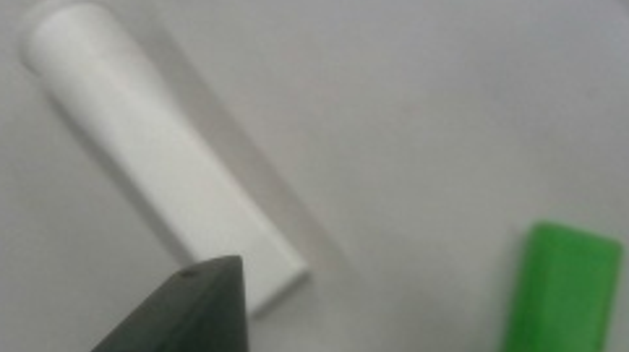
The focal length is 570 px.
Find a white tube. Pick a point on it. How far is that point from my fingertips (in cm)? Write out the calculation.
Where the fingertips would meet: at (435, 294), depth ≈ 11.2 cm
White tube: at (152, 149), depth ≈ 13.2 cm
Forward = object depth − fingertip depth = 13.2 − 11.2 = 2.0 cm
Right of the fingertips ≈ -6.4 cm
Down from the fingertips ≈ -3.2 cm
Straight-line distance = √(forward² + right² + down²) = √(2.0² + (-6.4)² + (-3.2)²) = 7.4 cm
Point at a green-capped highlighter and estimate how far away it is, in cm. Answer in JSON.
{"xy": [549, 329], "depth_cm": 13.3}
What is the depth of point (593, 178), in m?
0.158
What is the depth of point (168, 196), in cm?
13.1
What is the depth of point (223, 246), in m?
0.129
